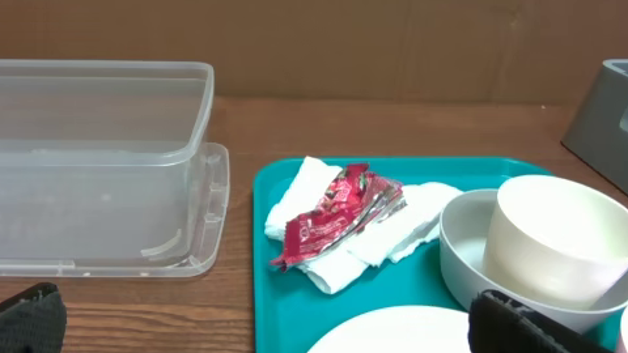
Prompt: Swiping the white cup located at (569, 260) toward the gripper: right or left, from the camera's view?
Response: left

Prompt: If the image centre were the origin and the x-axis pointed left, would the grey bowl located at (467, 213)'s x value be positive or negative?
Response: negative

